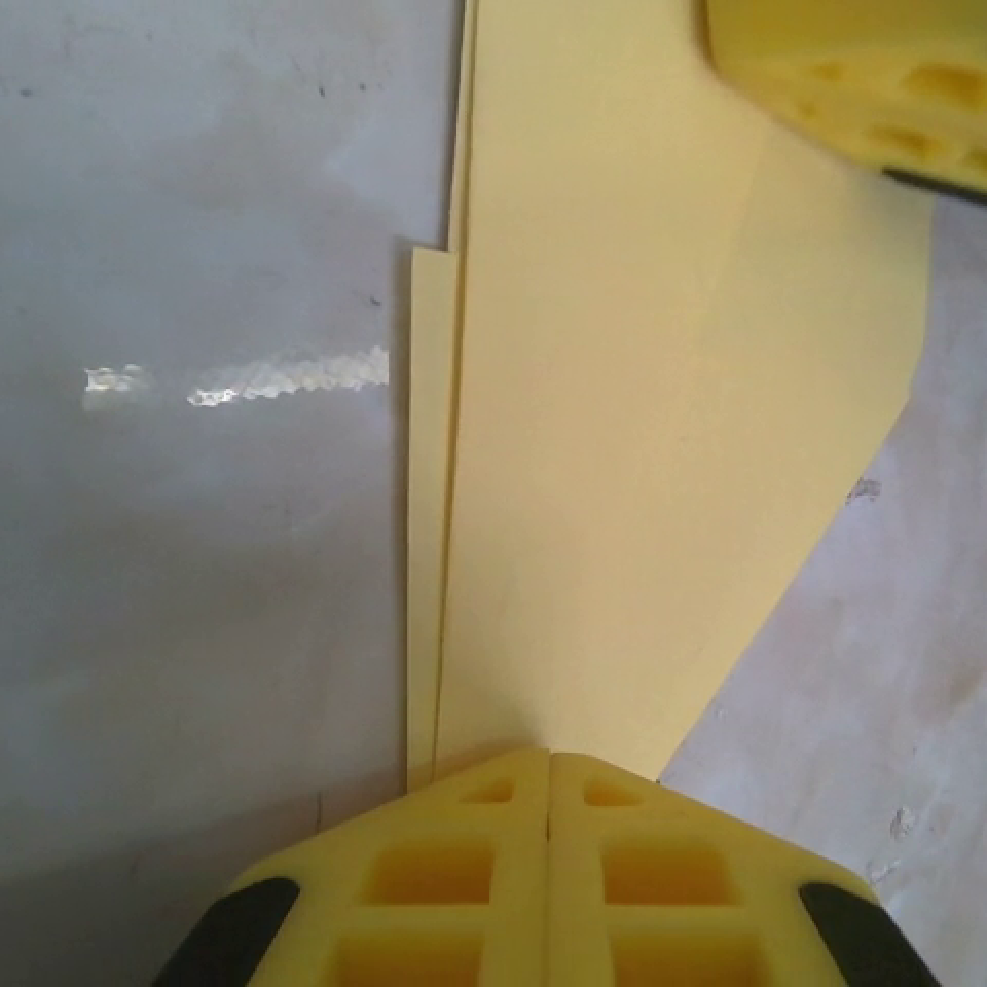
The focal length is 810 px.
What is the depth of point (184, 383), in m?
0.067
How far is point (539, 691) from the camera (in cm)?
9.5
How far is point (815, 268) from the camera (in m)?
0.120
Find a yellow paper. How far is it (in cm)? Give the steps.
Pixel: (693, 293)
Edge pixels: (668, 753), (706, 61)
Apparent size = sqrt((706 - 668)**2 + (753 - 61)**2) = 693 px
Actual size ~ 9.1 cm
Distance = focal length * actual size / apparent size = 810 * 9.1 / 693 = 10.6 cm
